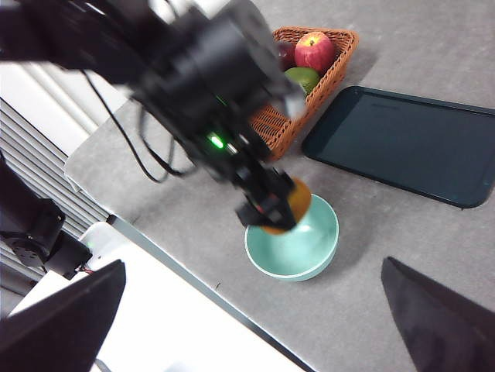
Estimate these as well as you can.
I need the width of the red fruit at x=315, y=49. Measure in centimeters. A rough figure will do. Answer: 7
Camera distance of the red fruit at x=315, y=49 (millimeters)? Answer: 591
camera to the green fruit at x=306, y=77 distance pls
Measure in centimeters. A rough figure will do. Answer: 59
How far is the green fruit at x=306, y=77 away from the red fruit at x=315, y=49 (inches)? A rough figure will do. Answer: 2
